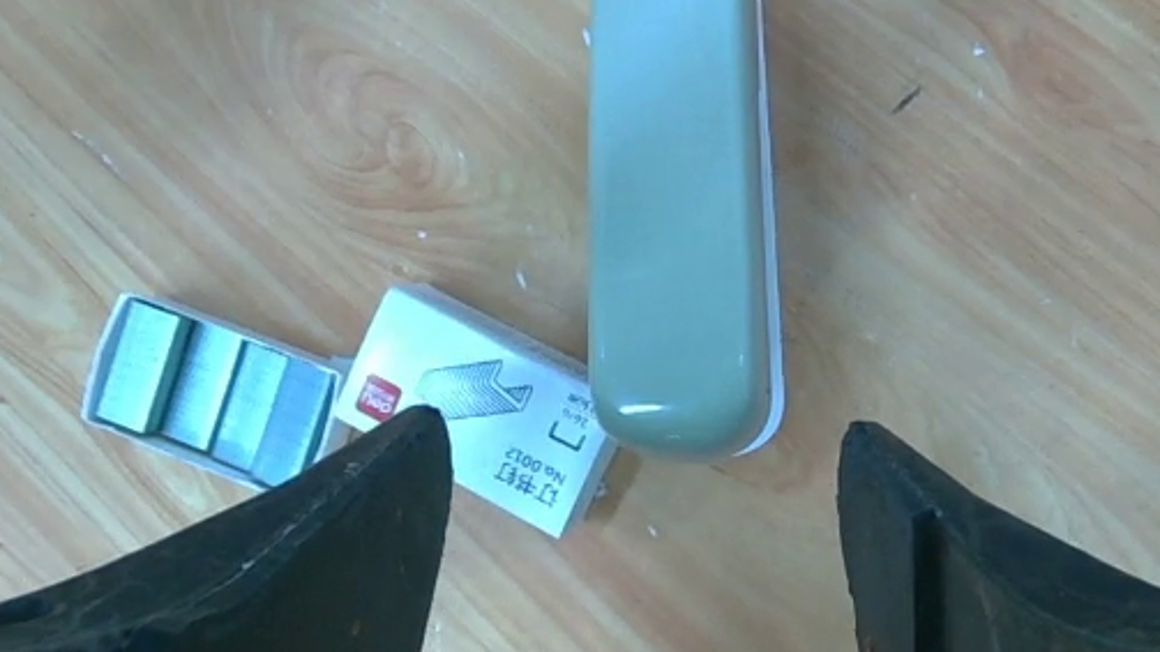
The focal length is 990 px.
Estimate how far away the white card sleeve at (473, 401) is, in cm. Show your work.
Actual size ≈ 5.7 cm
Opposite edges: (362, 341), (605, 472)
Apparent size = sqrt((605 - 362)^2 + (472 - 341)^2) = 276 px
Distance from the camera = focal length * actual size / apparent size = 990 * 5.7 / 276 = 20.4 cm
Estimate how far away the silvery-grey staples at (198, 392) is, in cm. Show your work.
Actual size ≈ 2.7 cm
Opposite edges: (182, 441), (220, 327)
Apparent size = sqrt((220 - 182)^2 + (441 - 327)^2) = 120 px
Distance from the camera = focal length * actual size / apparent size = 990 * 2.7 / 120 = 22.3 cm
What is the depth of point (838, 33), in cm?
20.7
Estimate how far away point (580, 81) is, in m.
0.21
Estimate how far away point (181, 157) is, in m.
0.23
